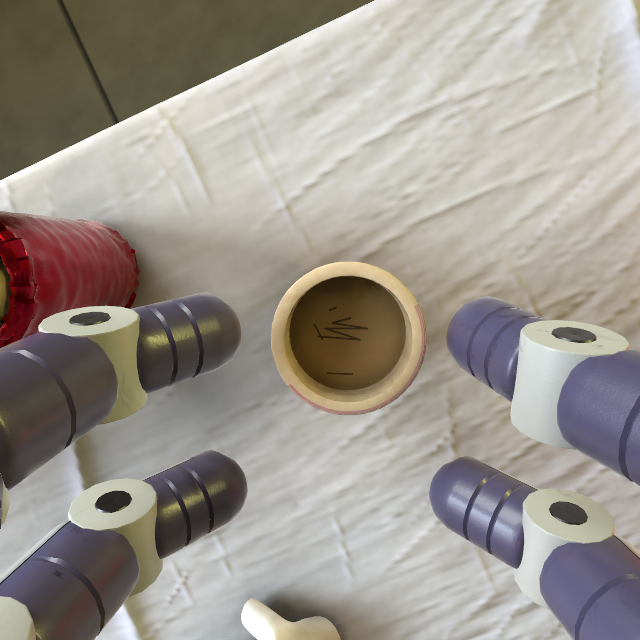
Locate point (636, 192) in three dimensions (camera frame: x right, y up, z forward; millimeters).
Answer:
(143, 58, 263)

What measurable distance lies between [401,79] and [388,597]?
24.9cm

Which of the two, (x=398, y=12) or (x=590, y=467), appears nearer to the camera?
(x=398, y=12)

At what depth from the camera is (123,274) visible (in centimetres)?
25.2

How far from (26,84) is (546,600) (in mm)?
1117

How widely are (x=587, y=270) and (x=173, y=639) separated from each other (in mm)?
274

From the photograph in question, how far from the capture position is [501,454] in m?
0.280

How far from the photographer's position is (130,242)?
0.895 ft

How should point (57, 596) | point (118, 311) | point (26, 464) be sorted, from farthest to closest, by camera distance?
point (118, 311), point (57, 596), point (26, 464)

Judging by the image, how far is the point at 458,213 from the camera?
0.267 metres

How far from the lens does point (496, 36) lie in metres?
0.257

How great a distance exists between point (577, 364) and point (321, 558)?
0.642 ft

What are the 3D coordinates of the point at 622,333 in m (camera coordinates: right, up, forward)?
(0.141, -0.006, 0.272)

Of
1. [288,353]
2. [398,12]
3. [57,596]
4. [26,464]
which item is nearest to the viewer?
[26,464]

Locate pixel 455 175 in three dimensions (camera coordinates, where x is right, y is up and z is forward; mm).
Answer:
(62, 66, 265)

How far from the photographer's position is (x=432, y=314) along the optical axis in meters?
0.273

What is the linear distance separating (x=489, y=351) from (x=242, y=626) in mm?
215

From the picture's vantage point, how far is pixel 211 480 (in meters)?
0.194

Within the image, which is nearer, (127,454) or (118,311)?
(118,311)

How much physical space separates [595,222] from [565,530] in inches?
6.08

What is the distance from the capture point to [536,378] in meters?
0.145

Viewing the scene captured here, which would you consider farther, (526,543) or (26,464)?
(526,543)

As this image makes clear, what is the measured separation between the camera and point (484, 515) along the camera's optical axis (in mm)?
184
